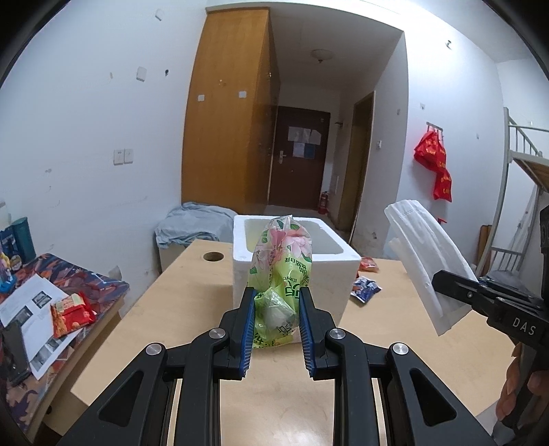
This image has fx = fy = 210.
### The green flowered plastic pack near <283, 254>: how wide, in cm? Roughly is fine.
roughly 3 cm

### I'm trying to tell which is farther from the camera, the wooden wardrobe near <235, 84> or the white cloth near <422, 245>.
the wooden wardrobe

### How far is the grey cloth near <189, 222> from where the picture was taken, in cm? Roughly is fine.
roughly 146 cm

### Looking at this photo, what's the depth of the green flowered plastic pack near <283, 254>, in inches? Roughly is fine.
roughly 5 in

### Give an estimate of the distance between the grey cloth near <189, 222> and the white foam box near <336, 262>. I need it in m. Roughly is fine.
roughly 1.40 m

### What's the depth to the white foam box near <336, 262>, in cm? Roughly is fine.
roughly 27 cm

